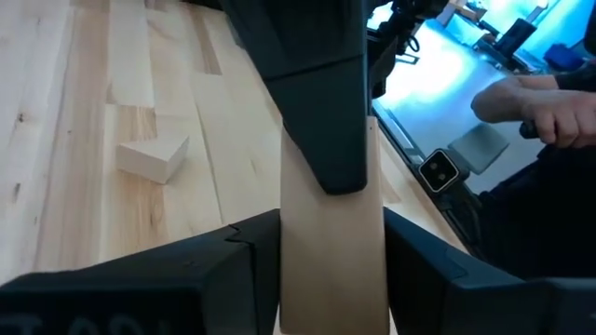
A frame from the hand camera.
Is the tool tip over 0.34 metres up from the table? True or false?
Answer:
false
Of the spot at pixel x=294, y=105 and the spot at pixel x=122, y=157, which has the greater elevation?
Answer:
the spot at pixel x=294, y=105
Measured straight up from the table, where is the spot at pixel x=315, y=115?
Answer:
0.179 metres
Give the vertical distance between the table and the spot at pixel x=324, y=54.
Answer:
0.192 metres
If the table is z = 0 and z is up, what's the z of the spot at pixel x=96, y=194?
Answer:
0.000 metres
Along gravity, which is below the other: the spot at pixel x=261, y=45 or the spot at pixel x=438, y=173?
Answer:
the spot at pixel x=438, y=173
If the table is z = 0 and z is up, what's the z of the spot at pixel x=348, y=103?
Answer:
0.185 metres
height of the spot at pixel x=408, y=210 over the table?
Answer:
0.000 metres
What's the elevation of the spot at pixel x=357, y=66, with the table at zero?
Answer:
0.193 metres
